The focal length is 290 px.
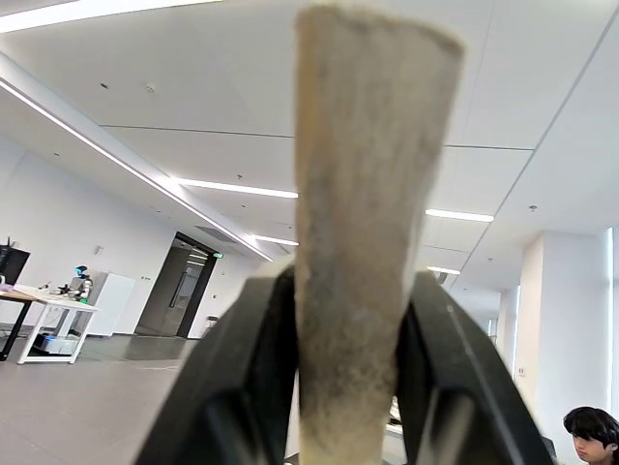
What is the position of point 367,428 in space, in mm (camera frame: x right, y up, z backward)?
(12, -46, -75)

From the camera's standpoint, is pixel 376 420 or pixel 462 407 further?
pixel 376 420

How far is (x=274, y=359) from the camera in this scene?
60 mm

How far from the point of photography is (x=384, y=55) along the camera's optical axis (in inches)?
1.96

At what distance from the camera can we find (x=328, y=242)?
6.0 centimetres

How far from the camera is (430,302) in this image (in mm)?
63

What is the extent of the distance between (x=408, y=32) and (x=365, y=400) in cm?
7.7

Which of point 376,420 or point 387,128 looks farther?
point 376,420

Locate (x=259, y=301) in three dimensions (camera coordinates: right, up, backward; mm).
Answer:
(-13, -12, -64)

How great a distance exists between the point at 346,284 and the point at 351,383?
0.085 ft

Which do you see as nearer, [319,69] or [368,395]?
[319,69]

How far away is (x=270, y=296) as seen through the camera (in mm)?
65

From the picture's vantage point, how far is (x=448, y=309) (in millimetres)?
62

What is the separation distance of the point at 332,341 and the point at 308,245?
0.075ft

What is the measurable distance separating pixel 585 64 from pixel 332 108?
2044 millimetres

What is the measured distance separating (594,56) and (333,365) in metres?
2.049

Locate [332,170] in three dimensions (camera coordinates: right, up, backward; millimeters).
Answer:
(2, 15, -56)

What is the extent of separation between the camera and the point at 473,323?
0.061 meters

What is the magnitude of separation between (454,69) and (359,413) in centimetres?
7.7

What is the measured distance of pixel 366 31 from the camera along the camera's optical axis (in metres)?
0.049

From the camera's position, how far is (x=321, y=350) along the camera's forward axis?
6.7cm
